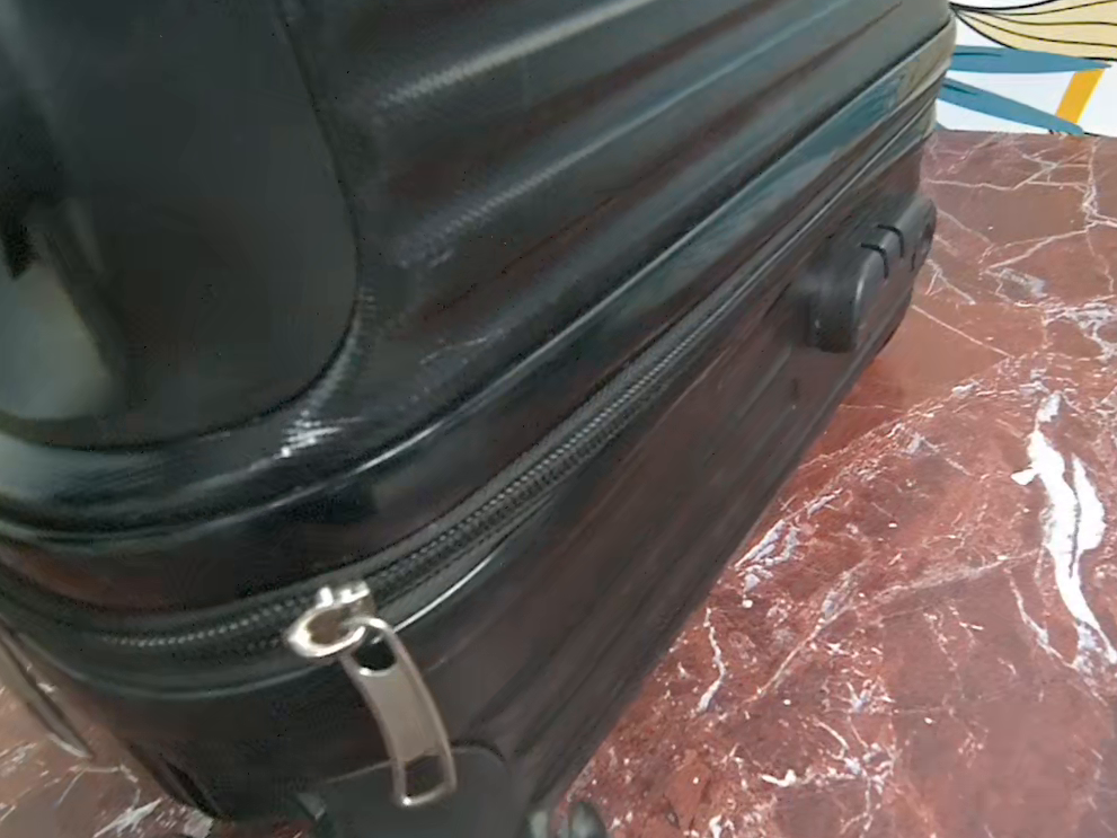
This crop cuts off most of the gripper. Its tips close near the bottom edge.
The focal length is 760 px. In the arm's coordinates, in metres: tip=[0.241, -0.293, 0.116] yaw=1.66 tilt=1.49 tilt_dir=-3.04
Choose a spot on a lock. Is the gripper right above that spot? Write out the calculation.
Lock: pixel (860, 279)
Where the gripper would land: below the image
Gap right in the image ≈ 0.101 m
Gap up in the image ≈ 0.183 m
Image right, in the arm's axes = (cos(yaw), sin(yaw)) = (cos(1.66), sin(1.66)) = (-0.089, 0.996)
Image up, in the arm's axes = (-sin(yaw), cos(yaw)) = (-0.996, -0.089)
Move = gap right · image right + gap up · image up = 0.101 · (-0.089, 0.996) + 0.183 · (-0.996, -0.089) = (-0.191, 0.084) m
Target = tip + move = (0.241, -0.293) + (-0.191, 0.084) = (0.050, -0.209) m
Distance to move = √((-0.191)² + 0.084²) = 0.209 m
Lined up (within 0.02 m)? 0.209 ≥ 0.02, so no
